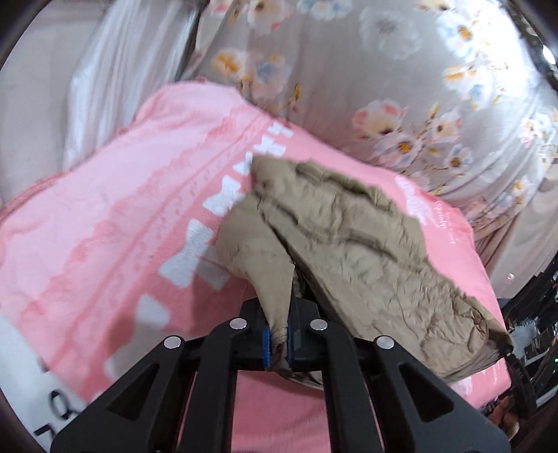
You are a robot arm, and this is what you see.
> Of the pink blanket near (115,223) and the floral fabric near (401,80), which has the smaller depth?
pink blanket
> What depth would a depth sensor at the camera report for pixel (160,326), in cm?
19.9
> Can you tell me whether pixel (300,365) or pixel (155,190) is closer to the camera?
pixel (300,365)
